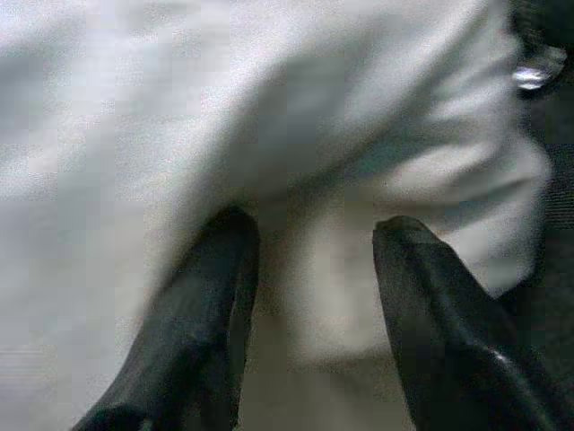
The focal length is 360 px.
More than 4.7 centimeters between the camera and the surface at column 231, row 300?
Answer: yes
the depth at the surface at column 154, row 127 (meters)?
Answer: The depth is 0.076 meters.
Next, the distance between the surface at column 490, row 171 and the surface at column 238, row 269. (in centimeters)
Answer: Around 8.5 centimeters.
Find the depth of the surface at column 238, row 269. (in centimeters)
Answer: 6.9 centimeters or so.
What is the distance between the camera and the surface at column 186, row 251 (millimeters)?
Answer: It's about 73 millimeters away.
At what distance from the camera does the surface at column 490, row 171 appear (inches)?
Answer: The surface at column 490, row 171 sits about 4.3 inches away.
